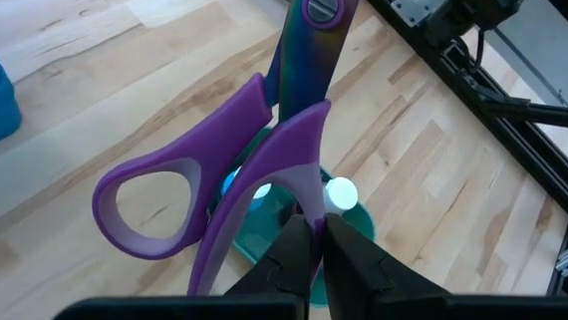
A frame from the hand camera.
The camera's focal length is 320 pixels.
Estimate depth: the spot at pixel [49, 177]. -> The camera is 27.4 cm from the spot at pixel [49, 177].
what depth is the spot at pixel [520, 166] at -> That's 50.8 cm.
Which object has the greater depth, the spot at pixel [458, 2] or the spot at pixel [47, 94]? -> The spot at pixel [458, 2] is farther.
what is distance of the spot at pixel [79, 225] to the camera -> Close to 26.8 cm.
